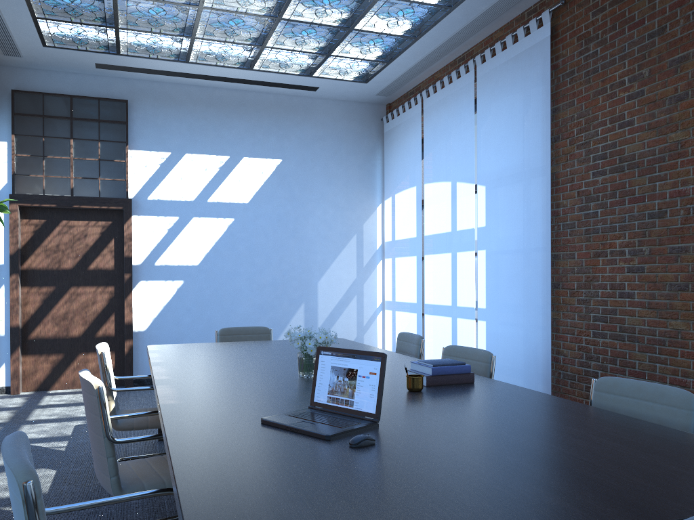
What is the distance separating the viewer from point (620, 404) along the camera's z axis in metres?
2.70

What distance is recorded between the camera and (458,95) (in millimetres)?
6858

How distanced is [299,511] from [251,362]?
8.92 ft

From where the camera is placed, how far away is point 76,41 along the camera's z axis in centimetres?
661

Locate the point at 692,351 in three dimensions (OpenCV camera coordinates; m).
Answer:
(2.35, 0.46, 4.09)

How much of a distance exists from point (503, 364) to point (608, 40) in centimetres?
307

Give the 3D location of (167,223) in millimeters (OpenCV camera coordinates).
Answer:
(-2376, -798, 7959)

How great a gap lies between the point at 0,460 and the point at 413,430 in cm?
383

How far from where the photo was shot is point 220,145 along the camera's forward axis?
818cm

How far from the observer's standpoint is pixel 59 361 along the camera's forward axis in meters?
7.58

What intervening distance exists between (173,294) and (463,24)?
484 cm

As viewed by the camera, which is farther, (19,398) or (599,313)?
(19,398)

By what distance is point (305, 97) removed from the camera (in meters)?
8.58

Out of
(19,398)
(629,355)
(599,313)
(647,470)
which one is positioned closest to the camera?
(647,470)

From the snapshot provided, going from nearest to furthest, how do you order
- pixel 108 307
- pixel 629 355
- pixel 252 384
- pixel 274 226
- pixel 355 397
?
pixel 355 397, pixel 252 384, pixel 629 355, pixel 108 307, pixel 274 226

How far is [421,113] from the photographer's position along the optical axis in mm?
7961

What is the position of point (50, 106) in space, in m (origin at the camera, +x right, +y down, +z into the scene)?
(-3.67, -2.20, 7.44)

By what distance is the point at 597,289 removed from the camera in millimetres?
4928

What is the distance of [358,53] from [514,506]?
21.0 ft

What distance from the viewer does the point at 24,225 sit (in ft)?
24.4

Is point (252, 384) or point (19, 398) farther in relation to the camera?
point (19, 398)

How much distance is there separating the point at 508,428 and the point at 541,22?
4.67 metres

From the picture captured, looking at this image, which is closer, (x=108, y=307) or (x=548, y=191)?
(x=548, y=191)
